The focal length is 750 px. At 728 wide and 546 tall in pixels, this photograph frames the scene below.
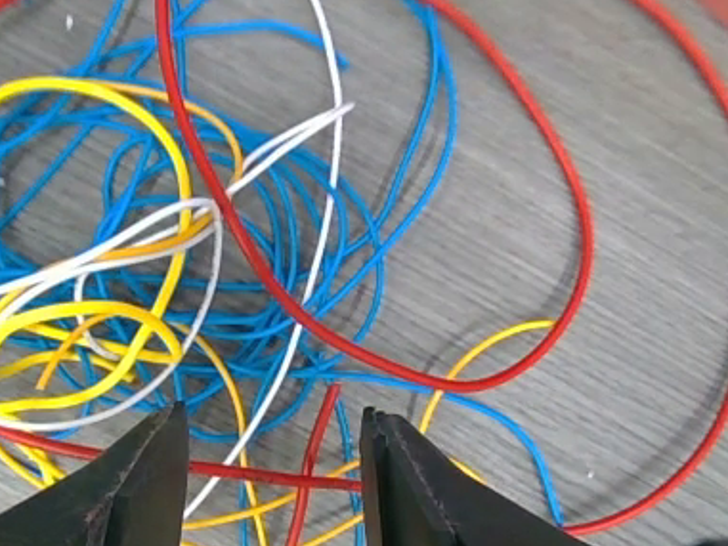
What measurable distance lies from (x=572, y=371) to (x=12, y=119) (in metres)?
0.178

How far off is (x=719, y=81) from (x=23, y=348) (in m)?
0.218

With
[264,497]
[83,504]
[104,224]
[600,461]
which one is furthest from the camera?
[600,461]

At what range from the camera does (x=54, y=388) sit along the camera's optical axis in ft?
0.665

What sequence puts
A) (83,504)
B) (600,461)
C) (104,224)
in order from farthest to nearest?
1. (600,461)
2. (104,224)
3. (83,504)

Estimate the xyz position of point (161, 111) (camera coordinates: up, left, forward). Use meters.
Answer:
(0.044, 0.056, 0.205)

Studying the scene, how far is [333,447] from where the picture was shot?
0.717 ft

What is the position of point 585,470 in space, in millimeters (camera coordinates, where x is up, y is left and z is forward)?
(-61, -68, 232)

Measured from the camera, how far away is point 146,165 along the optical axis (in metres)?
0.212

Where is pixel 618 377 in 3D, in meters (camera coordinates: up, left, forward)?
(-0.032, -0.077, 0.234)

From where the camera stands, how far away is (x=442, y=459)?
11.2 cm

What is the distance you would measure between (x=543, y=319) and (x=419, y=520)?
0.138 metres

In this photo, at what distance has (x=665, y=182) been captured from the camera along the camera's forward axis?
0.237 meters

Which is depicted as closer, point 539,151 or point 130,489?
point 130,489

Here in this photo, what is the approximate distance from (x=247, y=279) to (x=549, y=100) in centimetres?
10.4

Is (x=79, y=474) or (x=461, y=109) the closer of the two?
(x=79, y=474)

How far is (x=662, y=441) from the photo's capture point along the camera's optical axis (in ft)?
0.775

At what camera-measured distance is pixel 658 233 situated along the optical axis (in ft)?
0.776

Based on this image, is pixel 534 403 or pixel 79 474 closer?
pixel 79 474

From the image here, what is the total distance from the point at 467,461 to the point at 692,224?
0.326 feet

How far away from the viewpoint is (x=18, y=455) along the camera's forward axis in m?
0.195

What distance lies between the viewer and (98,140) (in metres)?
0.209

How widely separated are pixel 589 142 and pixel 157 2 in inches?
5.10
